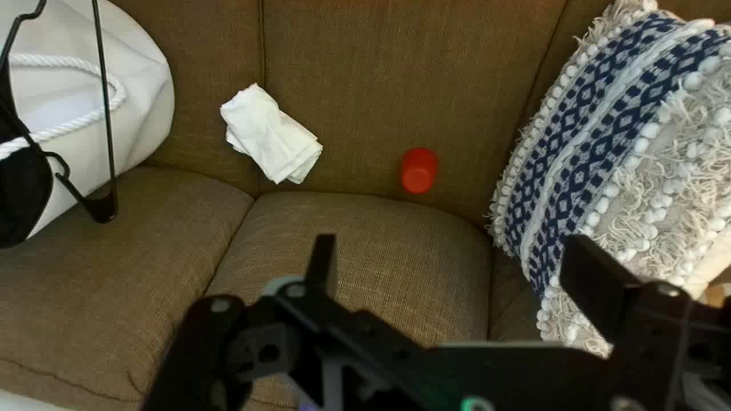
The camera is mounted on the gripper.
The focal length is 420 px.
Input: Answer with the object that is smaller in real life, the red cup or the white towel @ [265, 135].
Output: The red cup.
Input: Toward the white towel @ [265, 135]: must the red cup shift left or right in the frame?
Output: Left.
